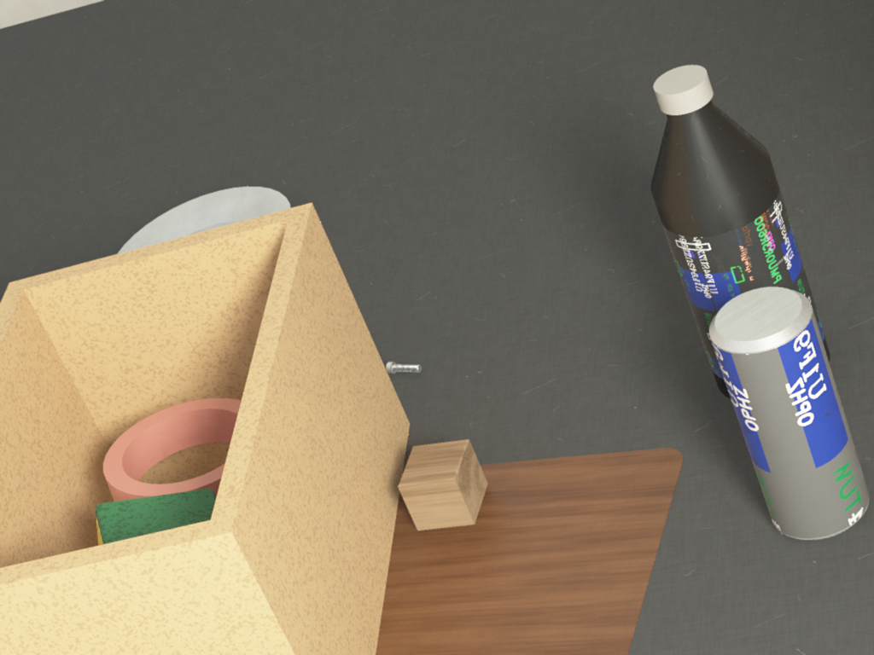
Determine the length of the can seen at <789, 412>.
=> 0.14m
Is the can seen at <789, 412> more than 0.02m wide, edge to edge?
=> yes
